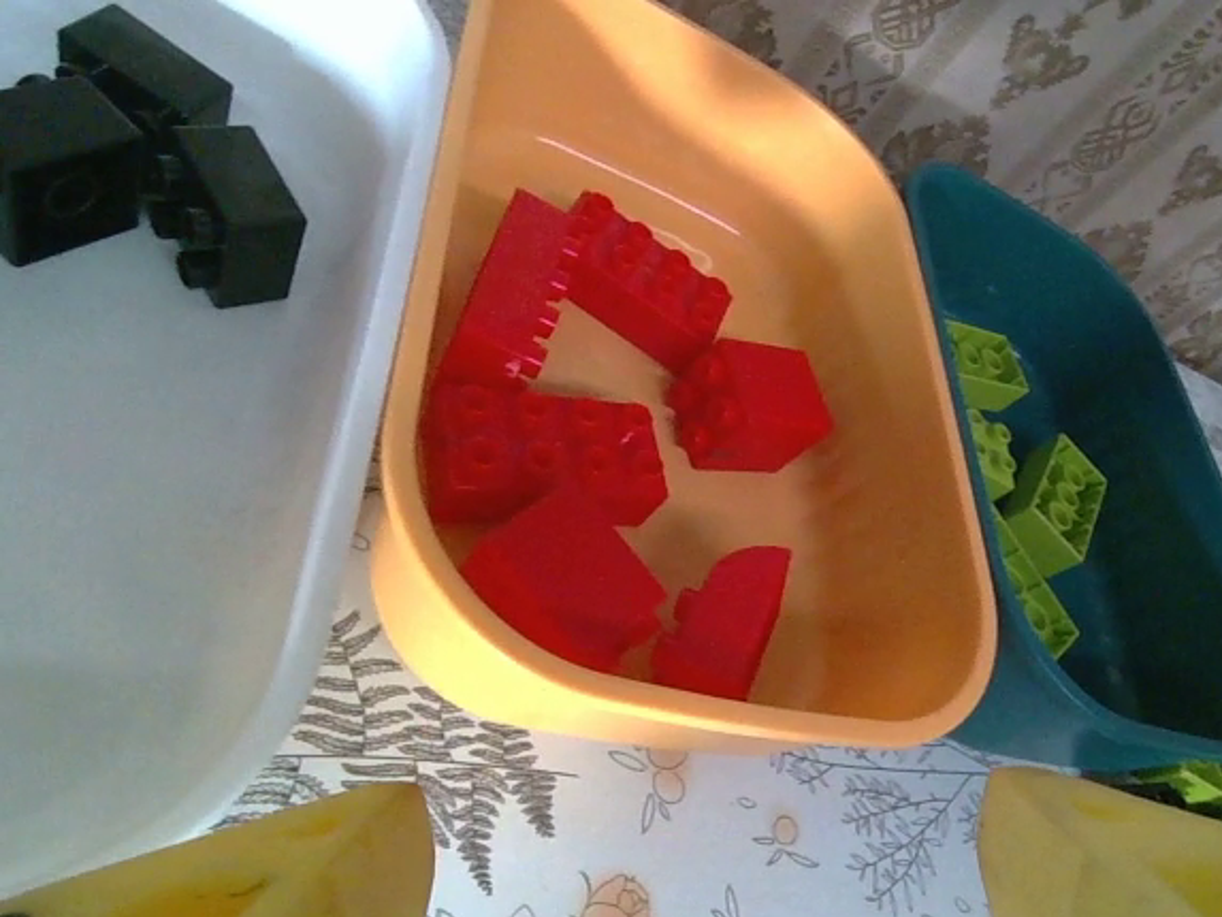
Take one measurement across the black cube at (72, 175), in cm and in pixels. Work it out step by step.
True size ≈ 3.7 cm
Edge pixels: (72, 79), (72, 248)
Size in pixels = 248 - 79 = 169 px
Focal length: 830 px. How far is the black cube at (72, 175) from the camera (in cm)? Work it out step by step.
Depth = focal length × true size / size in pixels = 830 × 3.7 / 169 = 18.2 cm
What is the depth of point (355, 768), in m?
0.186
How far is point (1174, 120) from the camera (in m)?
0.425
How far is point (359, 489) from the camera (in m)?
0.146
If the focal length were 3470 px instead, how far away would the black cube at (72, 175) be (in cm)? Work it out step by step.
Depth = focal length × true size / size in pixels = 3470 × 3.7 / 169 = 76.0 cm
